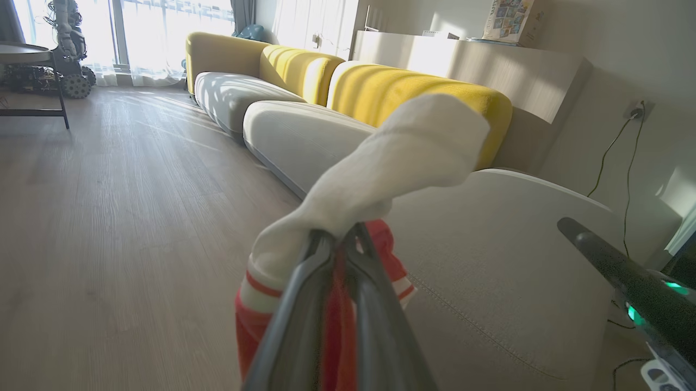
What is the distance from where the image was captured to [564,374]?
36.9 cm

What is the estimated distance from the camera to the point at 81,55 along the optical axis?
7.042 feet

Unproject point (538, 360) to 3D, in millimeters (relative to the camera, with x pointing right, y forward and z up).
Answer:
(285, 380, -257)

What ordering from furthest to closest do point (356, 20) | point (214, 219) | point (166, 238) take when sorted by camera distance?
point (356, 20) > point (214, 219) > point (166, 238)

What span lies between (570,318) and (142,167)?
1.689m

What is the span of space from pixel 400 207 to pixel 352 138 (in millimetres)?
526

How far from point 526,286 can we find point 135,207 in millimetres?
1287

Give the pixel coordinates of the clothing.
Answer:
(381, 163)

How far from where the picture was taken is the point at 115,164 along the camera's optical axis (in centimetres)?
129.6

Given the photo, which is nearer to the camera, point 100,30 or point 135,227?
point 135,227

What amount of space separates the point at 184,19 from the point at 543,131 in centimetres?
359.2

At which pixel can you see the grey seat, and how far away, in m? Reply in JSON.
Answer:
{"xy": [500, 271], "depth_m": 0.513}

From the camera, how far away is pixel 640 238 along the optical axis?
111.5 cm

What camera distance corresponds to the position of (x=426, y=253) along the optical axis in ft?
1.770

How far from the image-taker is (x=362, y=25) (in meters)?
2.061

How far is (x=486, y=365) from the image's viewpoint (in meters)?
0.401

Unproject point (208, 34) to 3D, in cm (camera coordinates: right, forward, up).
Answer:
(-122.6, 233.3, 136.6)

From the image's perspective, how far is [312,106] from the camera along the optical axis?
5.435ft
